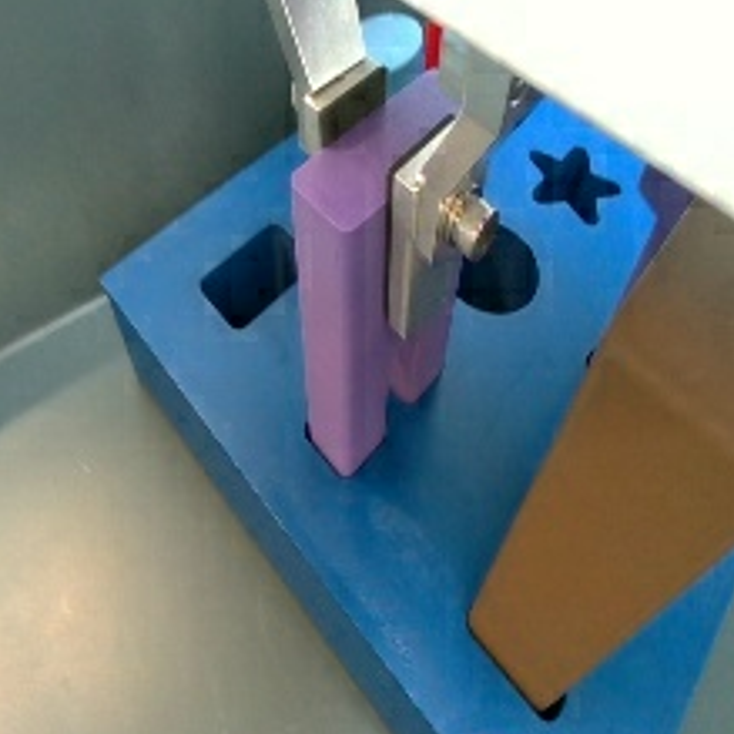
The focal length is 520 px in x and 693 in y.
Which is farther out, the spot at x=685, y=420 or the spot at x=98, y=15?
The spot at x=98, y=15.
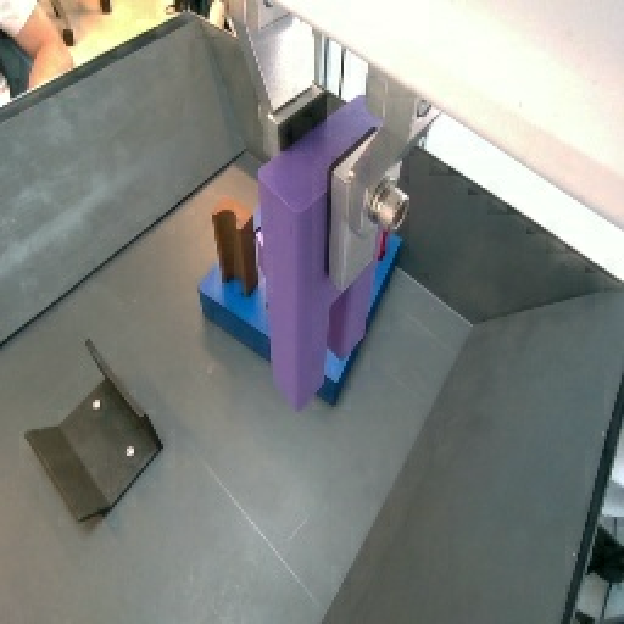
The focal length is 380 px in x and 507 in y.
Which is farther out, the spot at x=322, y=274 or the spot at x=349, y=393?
The spot at x=349, y=393.
